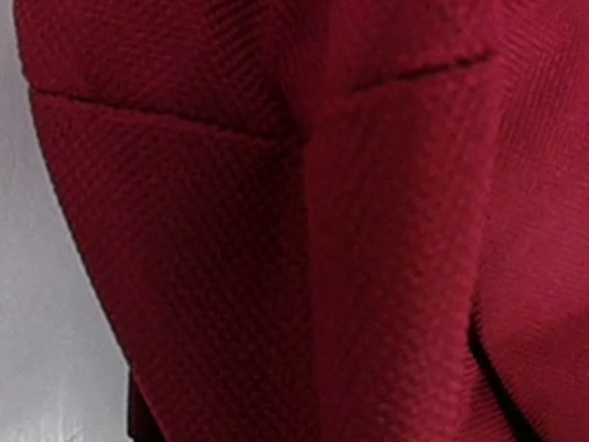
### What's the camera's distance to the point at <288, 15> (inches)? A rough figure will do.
3 inches

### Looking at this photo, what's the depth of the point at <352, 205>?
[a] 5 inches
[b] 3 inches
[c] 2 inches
[b] 3 inches

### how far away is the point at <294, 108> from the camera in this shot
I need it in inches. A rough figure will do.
3 inches

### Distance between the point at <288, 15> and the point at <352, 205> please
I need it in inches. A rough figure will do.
1 inch

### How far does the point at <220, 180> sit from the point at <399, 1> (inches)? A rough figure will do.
1 inch

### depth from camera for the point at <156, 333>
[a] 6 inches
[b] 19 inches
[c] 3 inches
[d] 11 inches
[c] 3 inches

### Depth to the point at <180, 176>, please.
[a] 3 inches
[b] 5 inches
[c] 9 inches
[a] 3 inches

